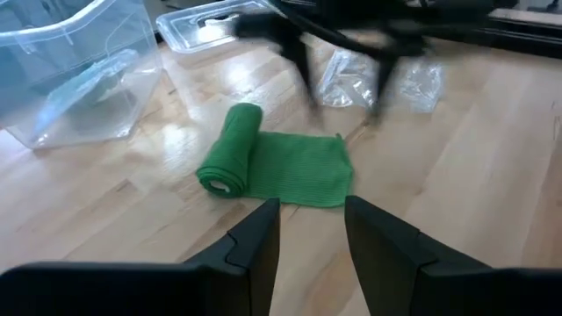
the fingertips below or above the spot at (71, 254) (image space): above
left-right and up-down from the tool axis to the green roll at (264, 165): 3.1 centimeters left, 5.7 centimeters down
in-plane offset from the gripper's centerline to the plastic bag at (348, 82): 8.5 centimeters right, 2.1 centimeters up
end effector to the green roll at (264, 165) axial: 19.7 centimeters
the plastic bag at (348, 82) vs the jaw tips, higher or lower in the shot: higher
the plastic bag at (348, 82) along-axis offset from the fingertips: 33.7 centimeters
